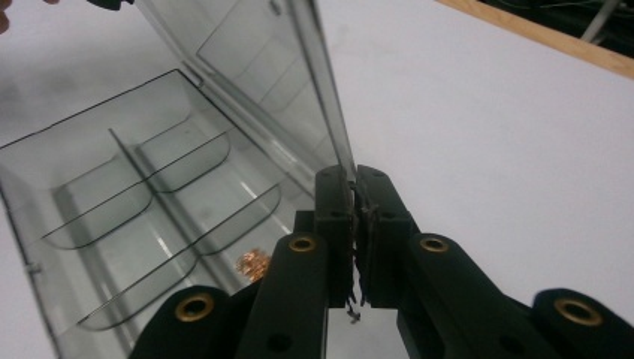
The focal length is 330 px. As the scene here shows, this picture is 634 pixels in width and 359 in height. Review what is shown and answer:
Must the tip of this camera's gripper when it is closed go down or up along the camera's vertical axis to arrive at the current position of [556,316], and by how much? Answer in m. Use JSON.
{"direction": "down", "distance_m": 0.016}

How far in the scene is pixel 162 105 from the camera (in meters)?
0.240

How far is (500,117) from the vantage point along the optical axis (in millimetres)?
261

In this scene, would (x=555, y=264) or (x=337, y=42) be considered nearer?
(x=555, y=264)

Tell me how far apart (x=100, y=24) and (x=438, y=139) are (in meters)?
0.381

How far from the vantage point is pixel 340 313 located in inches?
6.82

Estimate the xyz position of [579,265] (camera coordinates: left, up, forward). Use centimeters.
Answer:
(-15.2, -5.0, 18.7)

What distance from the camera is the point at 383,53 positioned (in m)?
0.318

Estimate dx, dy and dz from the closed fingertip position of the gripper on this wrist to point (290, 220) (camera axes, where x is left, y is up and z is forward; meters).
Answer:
(0.025, -0.019, 0.092)

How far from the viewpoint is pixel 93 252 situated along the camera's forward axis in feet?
0.639

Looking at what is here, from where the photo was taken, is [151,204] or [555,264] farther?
[151,204]

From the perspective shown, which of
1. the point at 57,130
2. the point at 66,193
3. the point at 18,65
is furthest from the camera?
the point at 18,65

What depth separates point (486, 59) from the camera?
30.9cm

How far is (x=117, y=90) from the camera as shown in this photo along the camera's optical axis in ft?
0.952

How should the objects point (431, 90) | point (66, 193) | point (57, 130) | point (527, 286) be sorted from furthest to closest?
1. point (431, 90)
2. point (66, 193)
3. point (57, 130)
4. point (527, 286)

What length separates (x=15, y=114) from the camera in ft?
0.898

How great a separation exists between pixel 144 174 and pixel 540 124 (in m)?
0.304

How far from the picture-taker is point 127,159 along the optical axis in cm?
23.8

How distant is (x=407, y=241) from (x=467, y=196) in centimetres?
16.3

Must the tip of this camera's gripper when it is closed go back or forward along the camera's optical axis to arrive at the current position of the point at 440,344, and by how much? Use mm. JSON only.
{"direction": "back", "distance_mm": 54}

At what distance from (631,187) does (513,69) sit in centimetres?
13.8

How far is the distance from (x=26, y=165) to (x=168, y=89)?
0.098 m

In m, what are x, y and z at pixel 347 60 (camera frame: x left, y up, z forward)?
(-0.030, 0.113, 0.311)

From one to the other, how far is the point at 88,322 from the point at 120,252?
4.4 centimetres

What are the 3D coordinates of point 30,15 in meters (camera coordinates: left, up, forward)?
(0.331, 0.190, 0.376)

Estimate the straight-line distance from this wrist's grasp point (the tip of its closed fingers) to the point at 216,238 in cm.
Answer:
11.5
